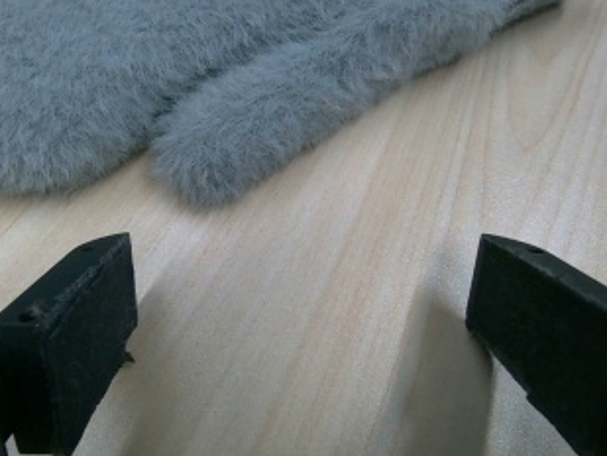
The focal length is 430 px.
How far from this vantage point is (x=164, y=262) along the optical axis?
11.0cm

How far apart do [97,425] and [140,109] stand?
0.280ft

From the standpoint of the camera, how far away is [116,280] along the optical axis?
0.257ft

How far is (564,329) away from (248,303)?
0.066 meters

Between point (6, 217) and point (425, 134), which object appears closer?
point (6, 217)

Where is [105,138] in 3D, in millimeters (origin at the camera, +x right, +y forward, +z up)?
(-57, 118, 26)

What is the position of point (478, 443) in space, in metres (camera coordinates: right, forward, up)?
(0.038, 0.097, -0.048)

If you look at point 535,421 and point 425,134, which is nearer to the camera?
point 535,421

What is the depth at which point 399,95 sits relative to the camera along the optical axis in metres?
0.145

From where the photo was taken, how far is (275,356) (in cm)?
10.2

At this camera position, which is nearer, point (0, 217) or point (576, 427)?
point (576, 427)

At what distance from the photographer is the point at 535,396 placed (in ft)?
0.259

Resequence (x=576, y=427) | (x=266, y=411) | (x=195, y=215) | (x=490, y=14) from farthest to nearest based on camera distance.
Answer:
(x=490, y=14), (x=195, y=215), (x=266, y=411), (x=576, y=427)

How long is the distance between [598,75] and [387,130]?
0.262 feet

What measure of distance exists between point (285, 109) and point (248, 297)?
5.5cm

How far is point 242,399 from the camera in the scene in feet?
0.317

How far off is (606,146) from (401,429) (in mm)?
110

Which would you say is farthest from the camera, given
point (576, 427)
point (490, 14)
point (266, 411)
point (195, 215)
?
point (490, 14)

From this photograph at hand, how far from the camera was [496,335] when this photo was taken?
8.8 centimetres

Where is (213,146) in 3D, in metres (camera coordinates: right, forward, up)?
(-0.025, 0.118, 0.023)

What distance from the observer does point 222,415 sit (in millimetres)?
94

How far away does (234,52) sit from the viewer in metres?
0.130

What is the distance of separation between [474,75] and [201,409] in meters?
0.136
